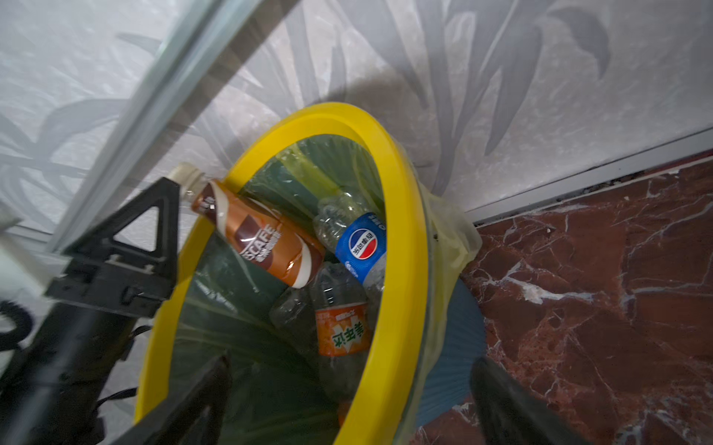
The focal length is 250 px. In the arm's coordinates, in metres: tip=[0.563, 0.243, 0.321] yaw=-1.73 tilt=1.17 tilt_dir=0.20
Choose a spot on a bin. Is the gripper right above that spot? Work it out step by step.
Bin: at (407, 360)
Going straight down, the gripper lands at: (364, 369)
Offset right in the picture ≈ 0.017 m
Offset up in the picture ≈ 0.002 m
Picture right, in the arm's axes = (cos(yaw), sin(yaw)) = (cos(-1.73), sin(-1.73)) = (-0.159, -0.987)
Picture up, in the arm's axes = (-sin(yaw), cos(yaw)) = (0.987, -0.159)
Move = offset right * picture right + offset up * picture up = 0.017 * (-0.159, -0.987) + 0.002 * (0.987, -0.159) = (-0.001, -0.017) m
Goal = tip + move = (0.563, 0.243) + (-0.001, -0.017) = (0.562, 0.226) m
Length of the move = sqrt((-0.001)^2 + (-0.017)^2) = 0.017 m
Lined up (within 0.02 m)? 0.017 < 0.02, so yes
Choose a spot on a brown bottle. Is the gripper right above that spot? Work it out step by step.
Brown bottle: at (263, 235)
Going straight down, the gripper lands at: (364, 369)
Offset right in the picture ≈ -0.108 m
Offset up in the picture ≈ 0.103 m
Picture right, in the arm's axes = (cos(yaw), sin(yaw)) = (cos(-1.73), sin(-1.73)) = (-0.159, -0.987)
Picture up, in the arm's axes = (-sin(yaw), cos(yaw)) = (0.987, -0.159)
Move = offset right * picture right + offset up * picture up = -0.108 * (-0.159, -0.987) + 0.103 * (0.987, -0.159) = (0.119, 0.090) m
Goal = tip + move = (0.563, 0.243) + (0.119, 0.090) = (0.682, 0.333) m
Length of the move = sqrt(0.119^2 + 0.090^2) = 0.149 m
Lined up (within 0.02 m)? 0.149 >= 0.02, so no
